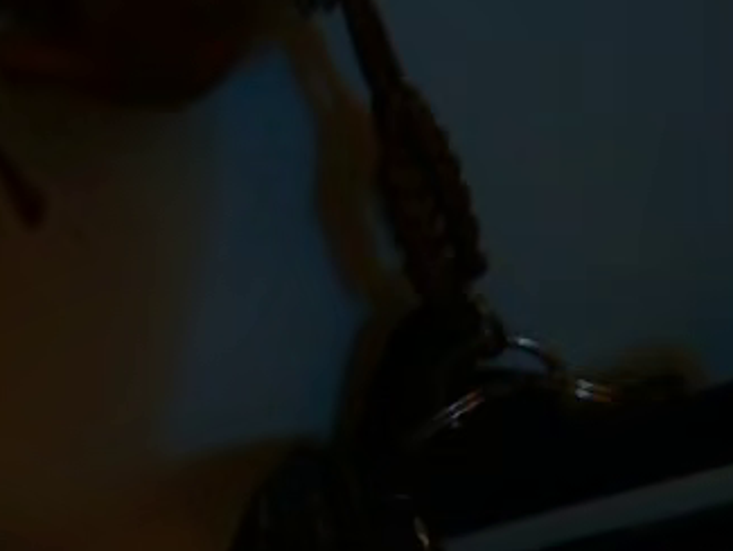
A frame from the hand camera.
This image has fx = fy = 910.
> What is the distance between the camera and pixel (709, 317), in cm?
10.1 cm
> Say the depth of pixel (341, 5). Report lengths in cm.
8.2 cm
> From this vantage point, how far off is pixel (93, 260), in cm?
9.3 cm
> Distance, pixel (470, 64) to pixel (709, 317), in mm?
38 mm
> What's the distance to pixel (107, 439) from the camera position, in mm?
107 mm
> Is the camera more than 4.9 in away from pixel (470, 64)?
no
